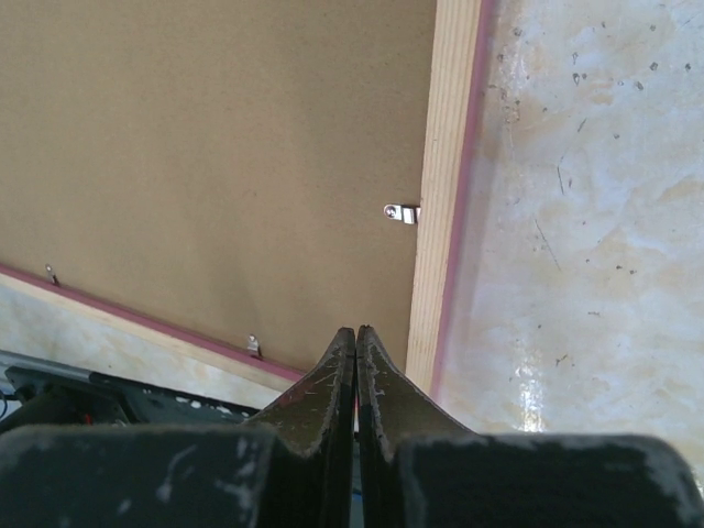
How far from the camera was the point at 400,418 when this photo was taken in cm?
7.7

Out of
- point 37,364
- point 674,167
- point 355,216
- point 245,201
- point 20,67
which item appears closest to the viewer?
point 674,167

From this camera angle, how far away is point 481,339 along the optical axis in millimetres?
249

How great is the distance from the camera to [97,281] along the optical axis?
0.389 meters

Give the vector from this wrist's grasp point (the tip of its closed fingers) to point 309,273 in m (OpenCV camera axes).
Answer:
(-0.026, -0.016, 0.131)

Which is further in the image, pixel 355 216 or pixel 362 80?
pixel 355 216

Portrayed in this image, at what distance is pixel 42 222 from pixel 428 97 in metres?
0.332

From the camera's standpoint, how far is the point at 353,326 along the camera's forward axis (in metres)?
0.285

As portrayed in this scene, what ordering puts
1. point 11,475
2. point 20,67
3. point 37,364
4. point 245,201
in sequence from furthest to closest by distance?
point 37,364 → point 20,67 → point 245,201 → point 11,475

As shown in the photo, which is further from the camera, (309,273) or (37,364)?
(37,364)

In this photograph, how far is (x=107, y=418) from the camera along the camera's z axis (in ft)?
1.602

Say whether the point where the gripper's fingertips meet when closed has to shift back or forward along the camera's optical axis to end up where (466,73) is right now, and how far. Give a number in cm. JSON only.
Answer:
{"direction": "forward", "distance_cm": 3.7}

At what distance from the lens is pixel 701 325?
19.5cm

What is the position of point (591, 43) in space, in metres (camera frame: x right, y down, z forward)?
(0.085, -0.078, 0.164)

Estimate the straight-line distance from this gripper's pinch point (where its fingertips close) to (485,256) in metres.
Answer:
0.101

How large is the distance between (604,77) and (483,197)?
0.066 metres

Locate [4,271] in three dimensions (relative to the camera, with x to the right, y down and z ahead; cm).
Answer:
(-31.9, 0.7, 44.5)

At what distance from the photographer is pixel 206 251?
311 millimetres

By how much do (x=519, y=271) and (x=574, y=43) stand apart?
98 mm

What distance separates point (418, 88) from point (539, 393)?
16.8 centimetres

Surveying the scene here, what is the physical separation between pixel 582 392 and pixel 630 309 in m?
0.056

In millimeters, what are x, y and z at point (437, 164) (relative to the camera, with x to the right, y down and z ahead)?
(37, -44, 207)

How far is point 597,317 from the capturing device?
21.4 cm

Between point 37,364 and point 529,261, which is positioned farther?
point 37,364

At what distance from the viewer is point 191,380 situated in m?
0.402

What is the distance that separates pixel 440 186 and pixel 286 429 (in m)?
0.162

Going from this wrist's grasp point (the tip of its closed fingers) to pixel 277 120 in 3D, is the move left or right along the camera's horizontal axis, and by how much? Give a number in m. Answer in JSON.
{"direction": "left", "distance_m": 0.039}
